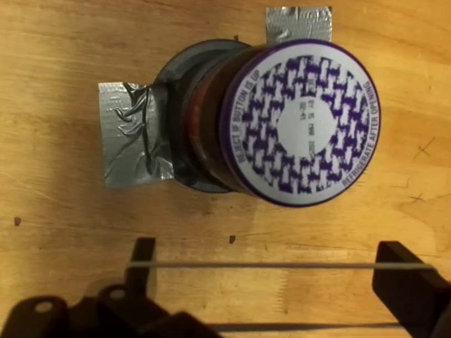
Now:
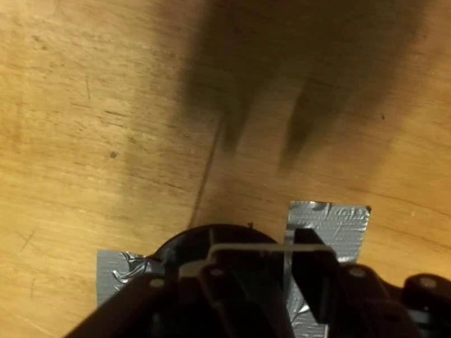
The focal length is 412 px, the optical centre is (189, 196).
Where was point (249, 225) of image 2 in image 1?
[235, 38]
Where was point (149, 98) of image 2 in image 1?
out of view
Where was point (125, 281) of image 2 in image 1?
[129, 118]
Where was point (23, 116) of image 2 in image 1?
out of view
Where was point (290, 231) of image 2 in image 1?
[271, 39]
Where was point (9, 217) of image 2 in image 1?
[8, 57]
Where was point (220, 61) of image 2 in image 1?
out of view
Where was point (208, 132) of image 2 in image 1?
out of view
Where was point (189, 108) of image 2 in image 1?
out of view
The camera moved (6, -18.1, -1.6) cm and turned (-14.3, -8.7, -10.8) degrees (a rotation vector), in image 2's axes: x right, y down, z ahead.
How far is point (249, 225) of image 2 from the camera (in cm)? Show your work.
Match in image 1: (235, 38)
Lens distortion: small
Without the rotation = (235, 38) rotated by (14.3, 8.7, 10.8) degrees = (357, -83)
Disparity in y = -83 - 225 = -308 px
Pixels from centre = -83 - 196 = -279 px
Depth = (focal length · move down - pixels from centre · move ahead) / disparity = (412 · (-18.1) - (-279) · (-1.6)) / (-308) = (-7457.2 - 446.4) / (-308) = -7903.6 / (-308) = 25.7 cm
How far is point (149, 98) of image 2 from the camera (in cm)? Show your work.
Match in image 1: out of view, so can't triangulate
Depth ≈ 22.2 cm
